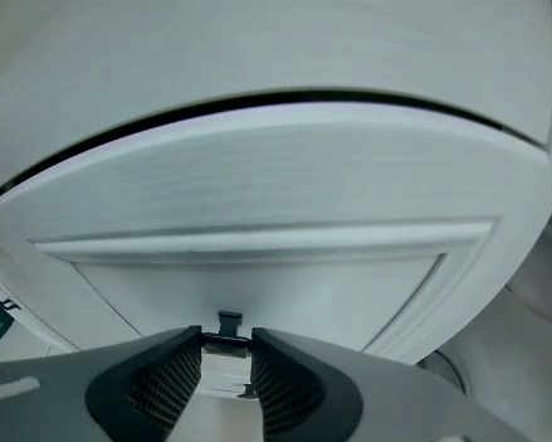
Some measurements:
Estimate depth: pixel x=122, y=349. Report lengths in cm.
around 5.0 cm
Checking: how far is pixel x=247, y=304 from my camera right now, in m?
around 0.107 m
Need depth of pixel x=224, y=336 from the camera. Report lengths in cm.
around 9.4 cm
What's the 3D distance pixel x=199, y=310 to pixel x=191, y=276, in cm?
around 3.0 cm
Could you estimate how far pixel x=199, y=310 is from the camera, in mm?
around 107 mm
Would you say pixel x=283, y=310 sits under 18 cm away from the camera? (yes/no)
yes
